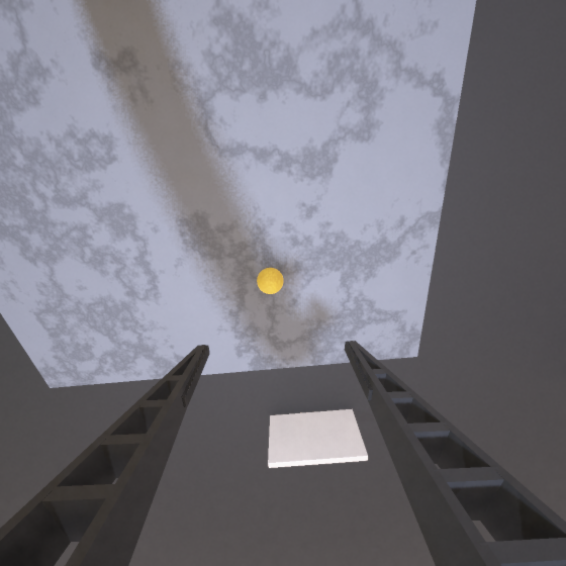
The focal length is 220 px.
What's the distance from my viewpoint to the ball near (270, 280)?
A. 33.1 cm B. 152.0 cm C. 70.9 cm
A.
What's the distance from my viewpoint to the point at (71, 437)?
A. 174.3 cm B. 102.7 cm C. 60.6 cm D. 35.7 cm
A.
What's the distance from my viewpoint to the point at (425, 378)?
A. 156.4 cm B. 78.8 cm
A.
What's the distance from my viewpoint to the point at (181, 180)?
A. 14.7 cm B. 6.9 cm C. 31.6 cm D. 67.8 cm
C.
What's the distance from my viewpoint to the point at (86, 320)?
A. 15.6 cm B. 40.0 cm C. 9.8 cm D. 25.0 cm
B.
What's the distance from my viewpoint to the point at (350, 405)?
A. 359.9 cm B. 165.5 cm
B.
